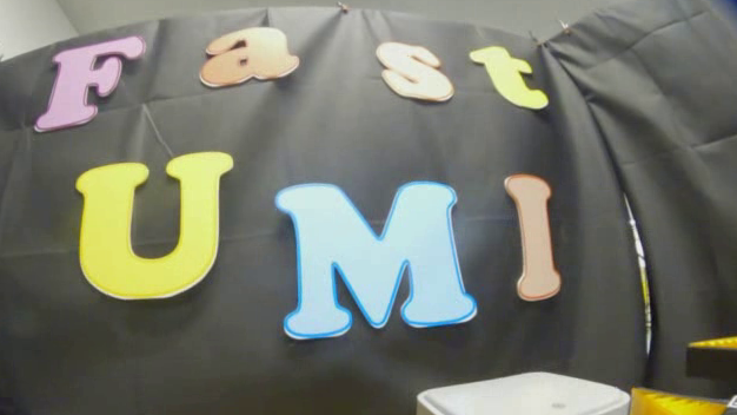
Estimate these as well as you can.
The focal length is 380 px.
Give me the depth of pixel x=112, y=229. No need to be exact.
Roughly 21 inches from the viewpoint.
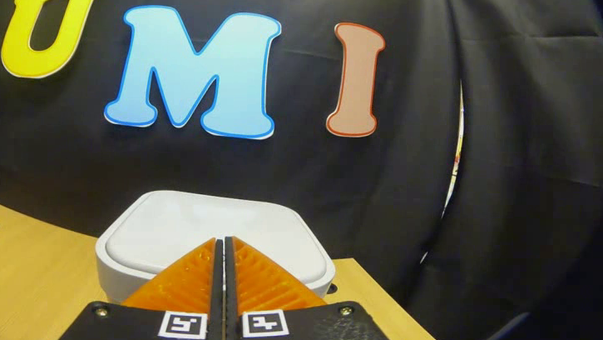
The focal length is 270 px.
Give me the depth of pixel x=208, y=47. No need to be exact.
Roughly 18 inches from the viewpoint.
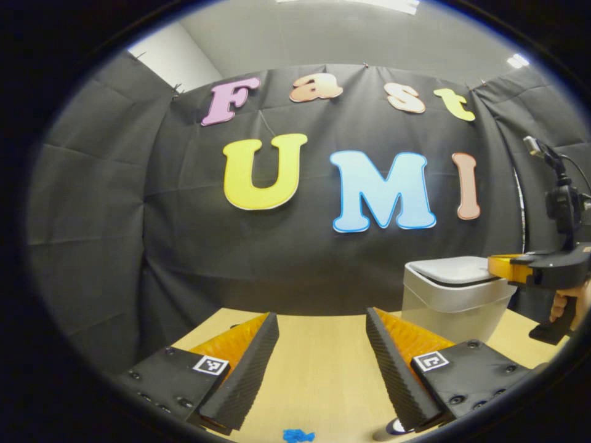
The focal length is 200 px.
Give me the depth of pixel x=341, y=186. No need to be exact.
Roughly 27 inches from the viewpoint.
